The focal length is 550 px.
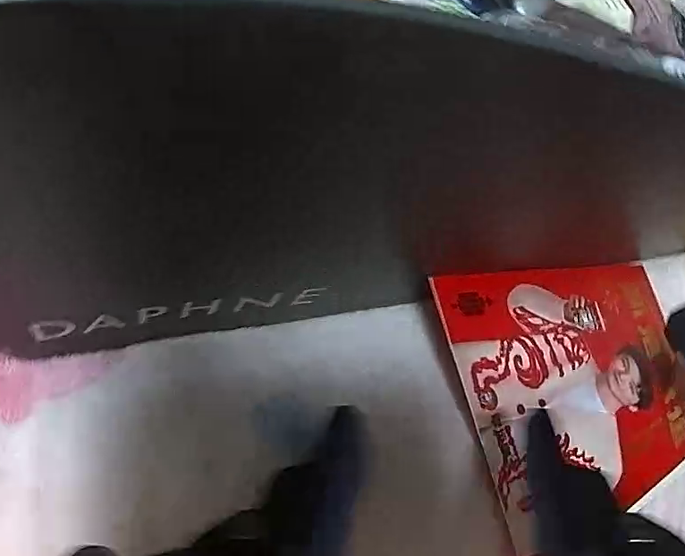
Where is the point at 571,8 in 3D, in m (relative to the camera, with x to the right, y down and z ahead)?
(0.080, -0.100, 0.171)

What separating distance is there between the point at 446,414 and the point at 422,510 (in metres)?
0.03

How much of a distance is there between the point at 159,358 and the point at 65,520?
45mm

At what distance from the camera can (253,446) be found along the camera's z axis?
12.4cm

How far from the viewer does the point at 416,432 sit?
141 millimetres

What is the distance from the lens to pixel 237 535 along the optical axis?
0.265 ft

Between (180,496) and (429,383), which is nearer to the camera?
(180,496)

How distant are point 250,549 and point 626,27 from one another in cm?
22.0

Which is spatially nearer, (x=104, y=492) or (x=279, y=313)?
(x=104, y=492)

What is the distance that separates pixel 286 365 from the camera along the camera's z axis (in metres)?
0.14

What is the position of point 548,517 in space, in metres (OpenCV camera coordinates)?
(0.034, 0.042, 0.084)

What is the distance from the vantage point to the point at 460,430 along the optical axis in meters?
0.15

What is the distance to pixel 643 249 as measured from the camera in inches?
6.70

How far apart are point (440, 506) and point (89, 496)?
0.09m

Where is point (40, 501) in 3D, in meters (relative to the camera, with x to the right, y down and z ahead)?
(-0.068, 0.047, 0.100)

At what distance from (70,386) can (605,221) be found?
13.8 centimetres

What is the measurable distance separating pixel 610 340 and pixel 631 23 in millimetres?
132

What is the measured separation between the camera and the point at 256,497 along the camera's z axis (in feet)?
0.39

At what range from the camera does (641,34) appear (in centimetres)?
19.0

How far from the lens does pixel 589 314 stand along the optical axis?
0.17 m

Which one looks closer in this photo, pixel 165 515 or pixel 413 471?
pixel 165 515
